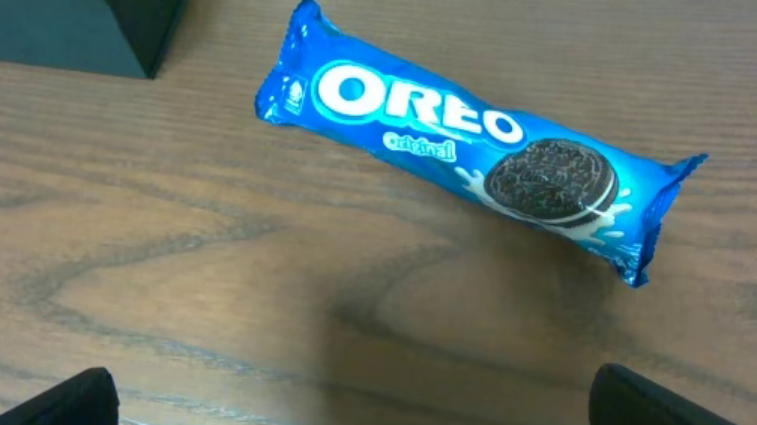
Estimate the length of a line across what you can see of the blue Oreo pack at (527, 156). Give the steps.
Real size ≈ 16.9 cm
Opposite edges: (283, 46), (661, 217)
Apparent size = √((661 − 283)² + (217 − 46)²) = 415 px
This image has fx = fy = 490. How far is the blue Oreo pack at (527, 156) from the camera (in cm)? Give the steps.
Depth = focal length × real size ÷ apparent size = 490 × 16.9 ÷ 415 = 20.0 cm
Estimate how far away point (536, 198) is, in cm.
19.1
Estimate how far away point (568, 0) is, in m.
0.28
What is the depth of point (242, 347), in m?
0.20
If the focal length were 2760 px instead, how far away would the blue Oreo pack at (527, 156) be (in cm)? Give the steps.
Depth = focal length × real size ÷ apparent size = 2760 × 16.9 ÷ 415 = 112.4 cm
